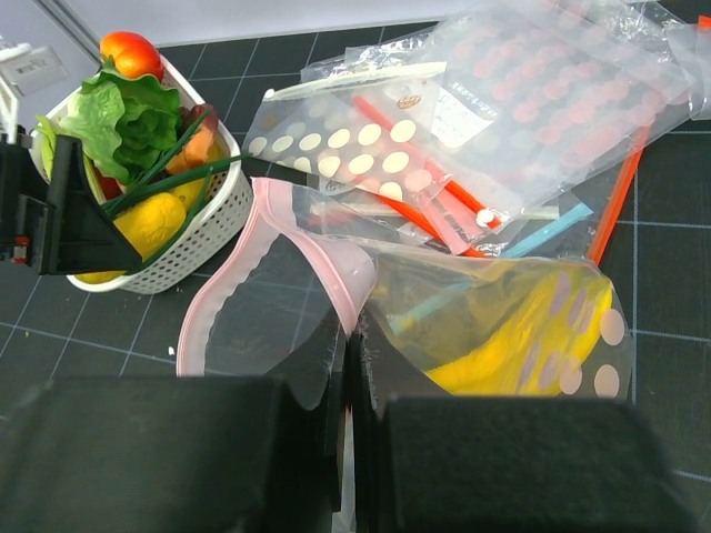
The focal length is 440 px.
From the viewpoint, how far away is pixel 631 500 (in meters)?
0.029

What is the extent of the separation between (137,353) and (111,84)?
0.995 feet

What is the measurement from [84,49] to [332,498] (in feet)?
3.263

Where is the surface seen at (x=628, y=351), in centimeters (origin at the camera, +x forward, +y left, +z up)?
(36.7, -23.0, -7.3)

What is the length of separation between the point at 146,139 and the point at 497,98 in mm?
404

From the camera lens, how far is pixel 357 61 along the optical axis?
1.901 feet

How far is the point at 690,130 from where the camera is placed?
43.0 centimetres

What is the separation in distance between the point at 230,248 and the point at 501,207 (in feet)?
1.038

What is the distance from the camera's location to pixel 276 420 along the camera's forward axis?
0.110 ft

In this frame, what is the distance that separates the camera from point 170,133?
509 millimetres

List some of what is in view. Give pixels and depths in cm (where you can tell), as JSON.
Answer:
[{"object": "white label", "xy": [461, 106], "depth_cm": 50.3}, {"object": "transparent soft plastic zip-top bag", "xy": [500, 311]}, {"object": "white perforated basket", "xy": [206, 222], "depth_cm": 46.4}]

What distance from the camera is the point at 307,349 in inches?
3.96

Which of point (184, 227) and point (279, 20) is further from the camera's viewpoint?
point (279, 20)

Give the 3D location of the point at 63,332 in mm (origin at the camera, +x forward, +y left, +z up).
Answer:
(554, 377, -86)

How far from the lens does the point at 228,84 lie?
66.0 cm

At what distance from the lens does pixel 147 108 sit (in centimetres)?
47.8

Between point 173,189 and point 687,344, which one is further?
point 173,189

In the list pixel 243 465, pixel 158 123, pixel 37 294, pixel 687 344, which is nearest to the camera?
pixel 243 465
